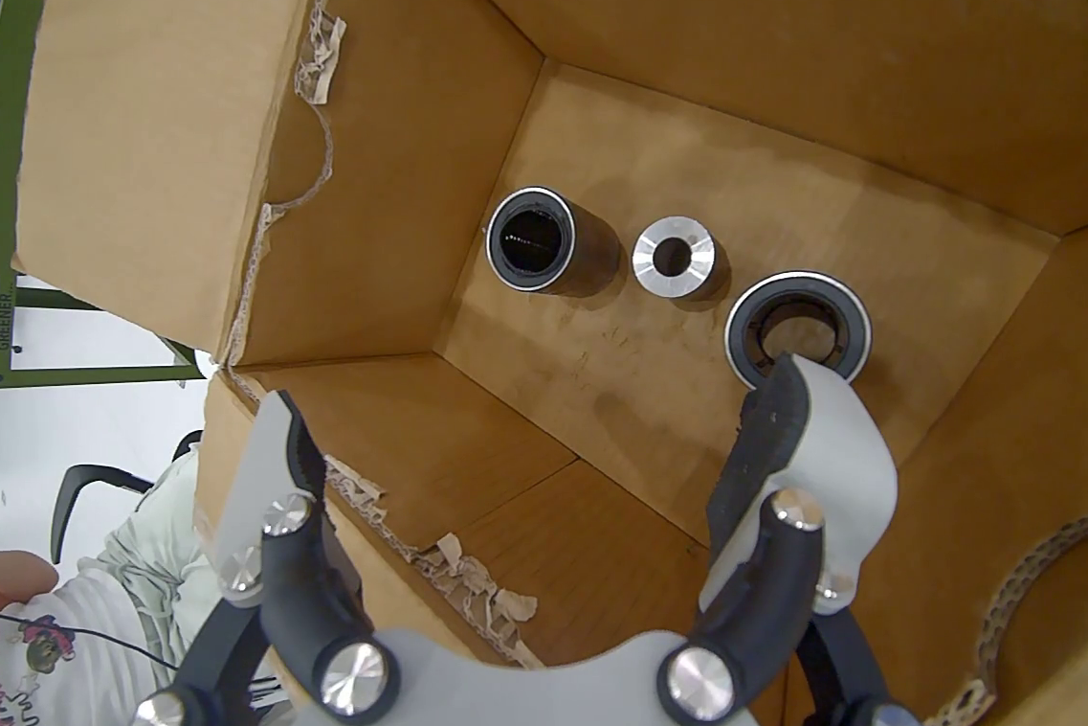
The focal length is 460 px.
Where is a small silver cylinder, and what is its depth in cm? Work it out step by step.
Position in the image: (678, 259)
Endpoints: (680, 215), (680, 299)
Span in the image = 299 - 215 = 84 px
Physical span ≈ 3.8 cm
Depth = focal length × physical span / span in the image = 460 × 3.8 / 84 = 20.8 cm
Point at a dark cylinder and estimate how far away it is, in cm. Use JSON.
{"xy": [543, 241], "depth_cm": 24.7}
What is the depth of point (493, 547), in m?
0.191
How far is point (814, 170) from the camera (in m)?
0.221
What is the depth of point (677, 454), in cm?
26.7
